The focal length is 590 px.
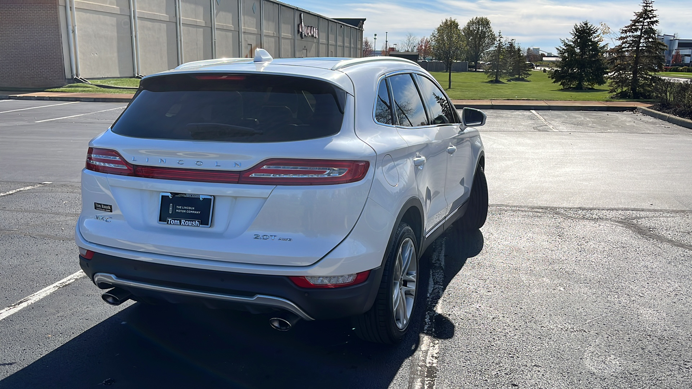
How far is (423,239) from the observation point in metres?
4.07

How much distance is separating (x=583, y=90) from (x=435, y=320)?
3248 cm

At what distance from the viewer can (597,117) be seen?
61.3 ft

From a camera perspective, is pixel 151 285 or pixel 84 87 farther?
pixel 84 87

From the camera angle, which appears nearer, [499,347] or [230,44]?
[499,347]

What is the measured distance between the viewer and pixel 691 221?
6621mm

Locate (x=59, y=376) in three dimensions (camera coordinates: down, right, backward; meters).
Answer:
(1.00, -1.58, -3.24)

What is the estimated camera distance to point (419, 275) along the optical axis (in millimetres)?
4898

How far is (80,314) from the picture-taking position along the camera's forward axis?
4047mm

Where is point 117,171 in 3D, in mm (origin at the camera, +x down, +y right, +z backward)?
(-126, -1266, -3264)

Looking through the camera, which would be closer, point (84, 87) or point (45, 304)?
point (45, 304)

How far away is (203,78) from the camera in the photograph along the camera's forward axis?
3.40 meters

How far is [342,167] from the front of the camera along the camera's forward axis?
299cm

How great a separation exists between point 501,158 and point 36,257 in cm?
829

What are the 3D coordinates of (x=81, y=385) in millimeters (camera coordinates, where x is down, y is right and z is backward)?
(1021, -1414, -3145)

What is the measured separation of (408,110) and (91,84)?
28.2 meters

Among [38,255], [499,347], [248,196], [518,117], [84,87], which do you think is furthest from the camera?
[84,87]

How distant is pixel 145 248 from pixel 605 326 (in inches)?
118

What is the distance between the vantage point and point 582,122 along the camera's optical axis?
57.1 feet

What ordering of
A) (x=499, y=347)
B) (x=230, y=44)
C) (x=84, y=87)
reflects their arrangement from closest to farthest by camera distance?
1. (x=499, y=347)
2. (x=84, y=87)
3. (x=230, y=44)

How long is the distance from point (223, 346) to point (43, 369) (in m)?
1.00

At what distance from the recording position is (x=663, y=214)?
693cm

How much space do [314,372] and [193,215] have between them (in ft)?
3.68
